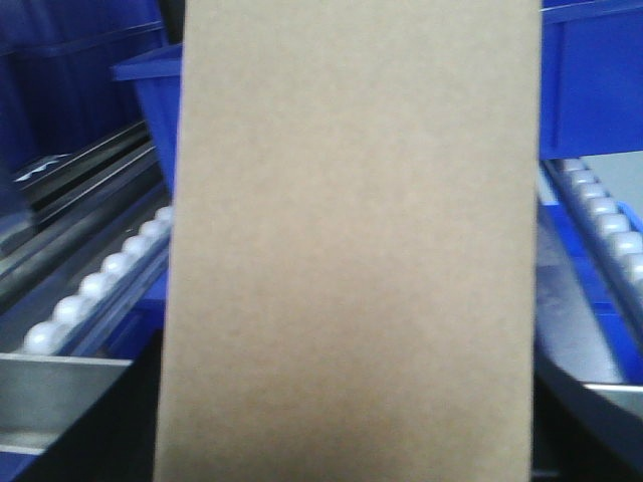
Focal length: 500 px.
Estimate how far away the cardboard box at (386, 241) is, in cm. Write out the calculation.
True size: about 5.8 cm
Edge pixels: (173, 237), (535, 245)
Size in the image = sqrt((535 - 173)^2 + (245 - 237)^2) = 362 px
Distance from the camera = focal length * true size / size in the image = 500 * 5.8 / 362 = 8.0 cm
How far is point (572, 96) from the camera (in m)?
0.544
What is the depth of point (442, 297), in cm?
7.8
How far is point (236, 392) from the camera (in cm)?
8.0
